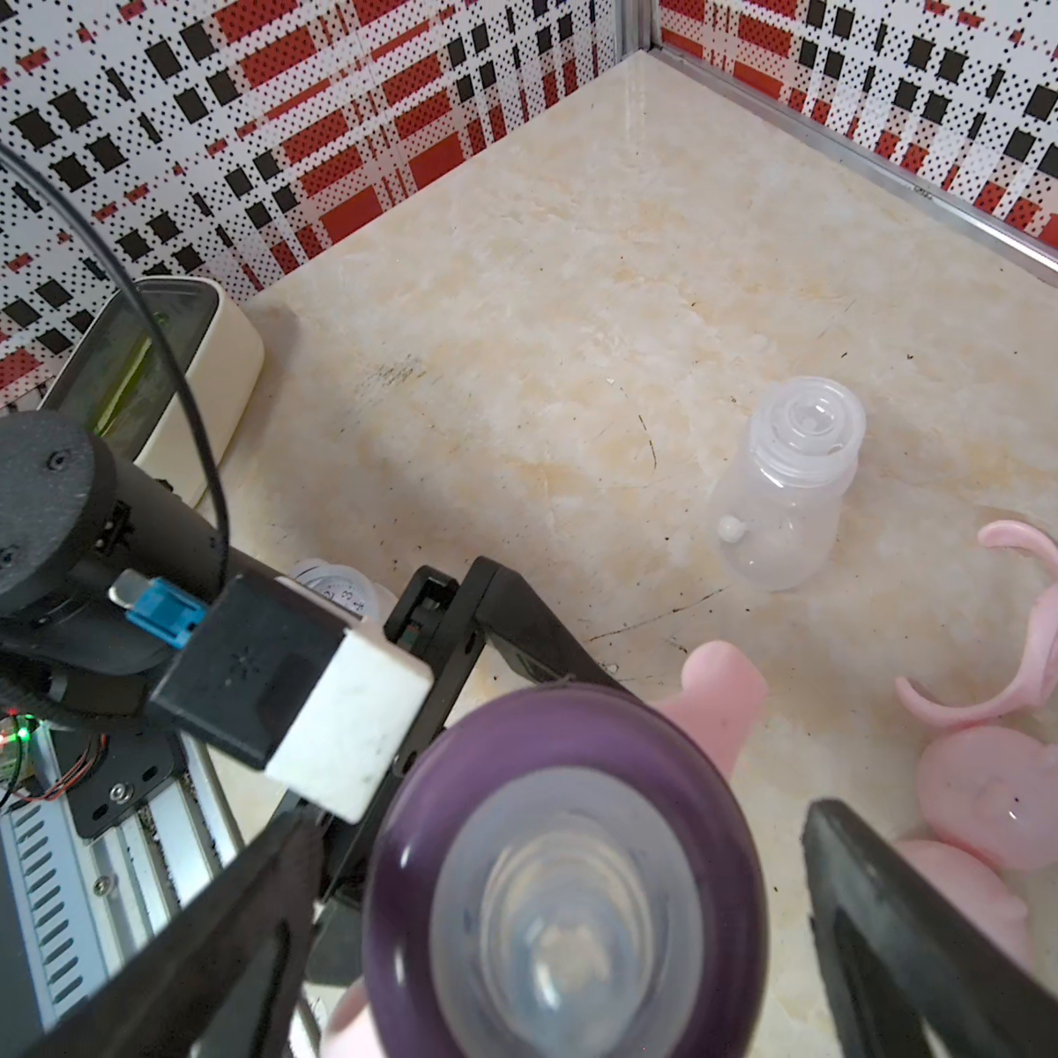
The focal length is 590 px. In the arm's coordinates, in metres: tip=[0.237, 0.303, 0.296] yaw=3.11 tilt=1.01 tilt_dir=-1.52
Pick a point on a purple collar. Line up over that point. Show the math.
Purple collar: at (570, 722)
Where the gripper would land: (557, 858)
Error right in the image ≈ 0.003 m
Error up in the image ≈ 0.018 m
Image right, in the arm's axes = (cos(yaw), sin(yaw)) = (cos(3.11), sin(3.11)) = (-1.000, 0.032)
Image up, in the arm's axes = (-sin(yaw), cos(yaw)) = (-0.032, -1.000)
Move = error right × image right + error up × image up = 0.003 × (-1.000, 0.032) + 0.018 × (-0.032, -1.000) = (-0.004, -0.018) m
Target = tip + move = (0.237, 0.303) + (-0.004, -0.018) = (0.233, 0.285) m
Length of the move = √((-0.004)² + (-0.018)²) = 0.018 m
Lined up to begin with (within 0.02 m)? 0.018 < 0.02, so yes
